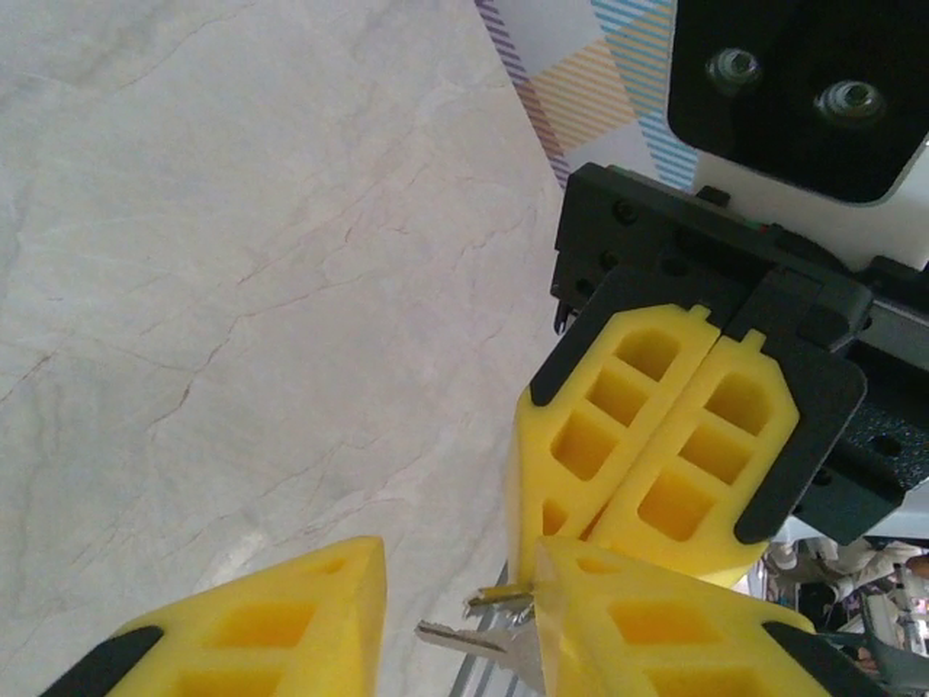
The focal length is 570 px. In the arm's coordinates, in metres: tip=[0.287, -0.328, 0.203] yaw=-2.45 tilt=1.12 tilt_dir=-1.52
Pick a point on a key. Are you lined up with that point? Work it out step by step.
Key: at (514, 649)
Going straight down, the gripper lands at: (63, 566)
Gap right in the image: about 0.035 m
Gap up in the image: about -0.017 m
Image right, in the arm's axes = (cos(yaw), sin(yaw)) = (cos(-2.45), sin(-2.45)) = (-0.770, -0.638)
Image up, in the arm's axes = (-sin(yaw), cos(yaw)) = (0.638, -0.770)
Move = gap right * image right + gap up * image up = 0.035 * (-0.770, -0.638) + (-0.017) * (0.638, -0.770) = (-0.038, -0.009) m
New position = tip + move = (0.287, -0.328) + (-0.038, -0.009) = (0.249, -0.337) m
Distance to move = sqrt((-0.038)^2 + (-0.009)^2) = 0.039 m
Lined up (within 0.02 m)? 0.039 >= 0.02, so no
